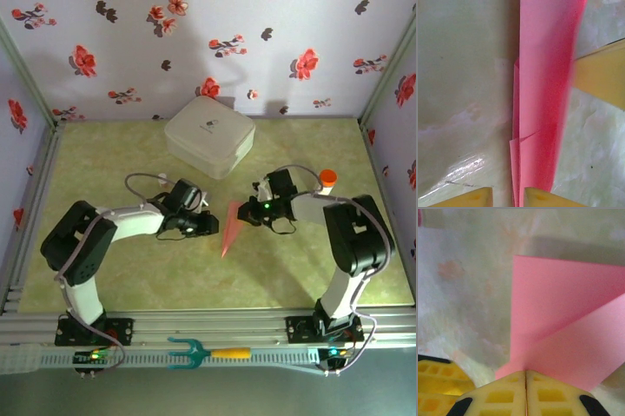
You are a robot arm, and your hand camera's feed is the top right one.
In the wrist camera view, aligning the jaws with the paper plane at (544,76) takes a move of 2.4 centimeters right and 3.2 centimeters up.
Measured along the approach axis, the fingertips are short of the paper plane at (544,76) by 6.9 centimeters.
